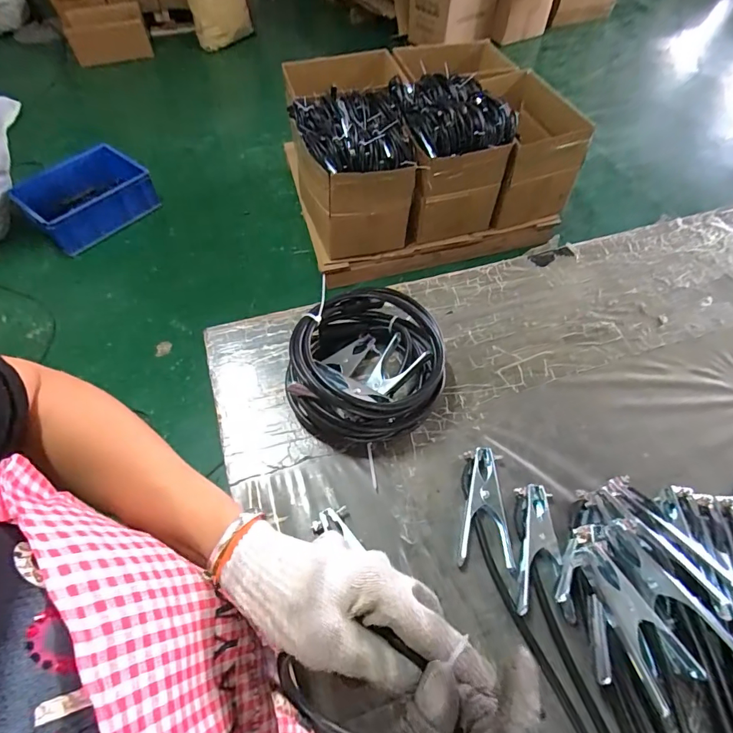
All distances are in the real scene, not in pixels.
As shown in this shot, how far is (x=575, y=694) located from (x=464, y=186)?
1.363 meters

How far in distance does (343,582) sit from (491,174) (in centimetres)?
143.8

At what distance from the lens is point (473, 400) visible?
22.88 inches

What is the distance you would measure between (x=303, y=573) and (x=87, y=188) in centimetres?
223.4

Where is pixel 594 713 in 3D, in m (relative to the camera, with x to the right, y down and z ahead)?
(0.213, 0.324, 0.403)

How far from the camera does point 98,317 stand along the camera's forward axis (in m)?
1.735

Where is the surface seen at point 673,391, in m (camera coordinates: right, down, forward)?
(0.420, 0.034, 0.591)

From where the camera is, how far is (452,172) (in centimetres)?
135.7

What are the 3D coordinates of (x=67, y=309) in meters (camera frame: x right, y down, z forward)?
(-1.228, -0.234, 1.772)

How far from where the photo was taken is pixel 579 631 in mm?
435

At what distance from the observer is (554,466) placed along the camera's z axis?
534 millimetres

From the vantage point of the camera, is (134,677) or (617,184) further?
(617,184)

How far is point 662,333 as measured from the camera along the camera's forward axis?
0.642 m

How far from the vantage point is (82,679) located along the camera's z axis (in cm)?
16.2

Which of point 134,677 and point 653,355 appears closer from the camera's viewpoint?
point 134,677

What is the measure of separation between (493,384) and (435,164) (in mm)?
972

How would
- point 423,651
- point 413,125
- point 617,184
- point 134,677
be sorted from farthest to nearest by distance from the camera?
point 617,184 → point 413,125 → point 423,651 → point 134,677

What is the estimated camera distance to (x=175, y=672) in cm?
20.1

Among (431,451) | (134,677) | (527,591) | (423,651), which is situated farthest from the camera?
(431,451)

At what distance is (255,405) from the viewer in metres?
0.576

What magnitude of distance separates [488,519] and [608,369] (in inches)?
11.42

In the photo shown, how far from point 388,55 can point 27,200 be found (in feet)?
5.512

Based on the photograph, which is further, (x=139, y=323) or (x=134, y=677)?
(x=139, y=323)
